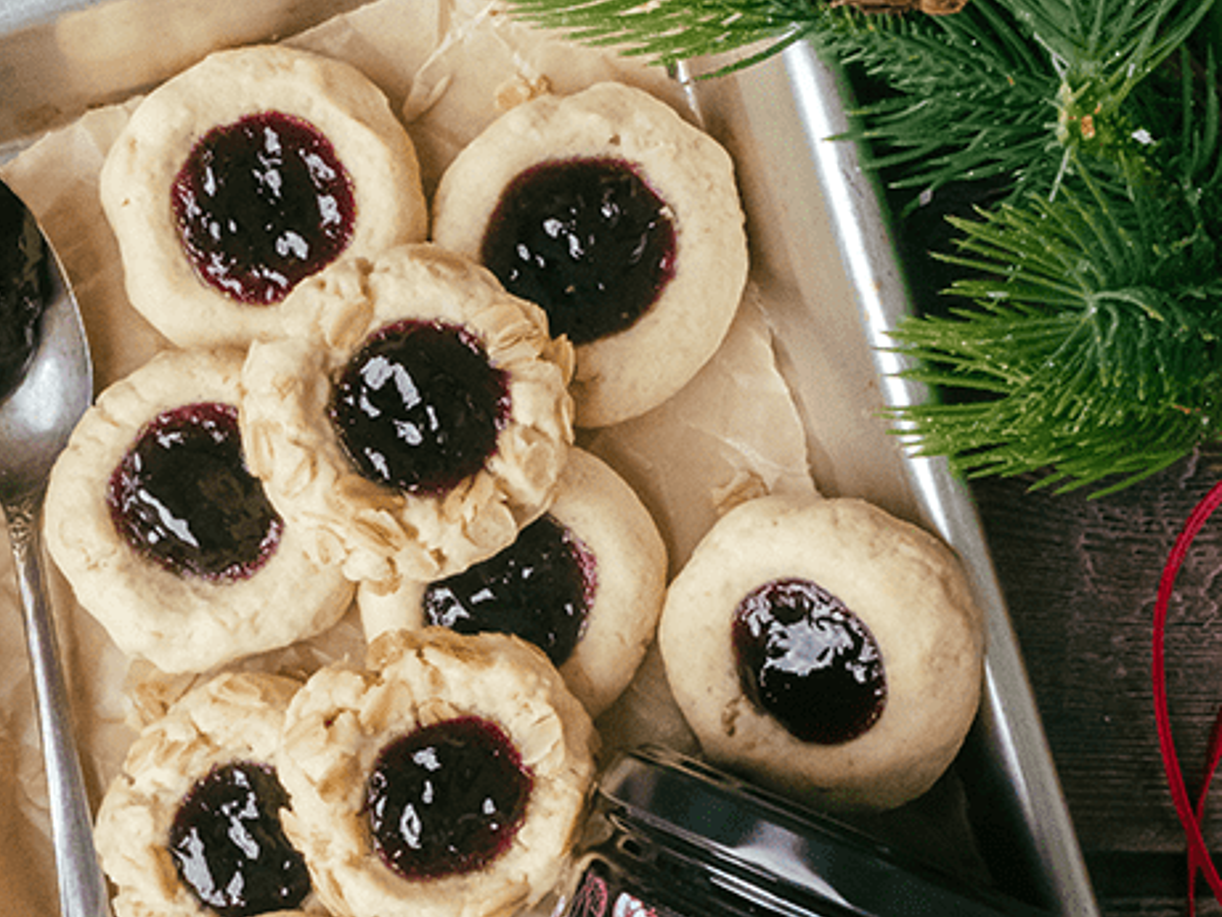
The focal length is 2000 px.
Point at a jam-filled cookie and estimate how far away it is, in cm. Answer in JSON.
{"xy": [406, 414], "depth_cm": 28.3}
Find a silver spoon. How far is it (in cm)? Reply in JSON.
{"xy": [19, 491], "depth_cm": 31.4}
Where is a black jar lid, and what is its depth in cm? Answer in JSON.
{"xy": [838, 870], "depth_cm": 25.9}
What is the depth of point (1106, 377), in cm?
22.5
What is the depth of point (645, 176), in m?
0.302
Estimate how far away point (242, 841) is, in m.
0.305
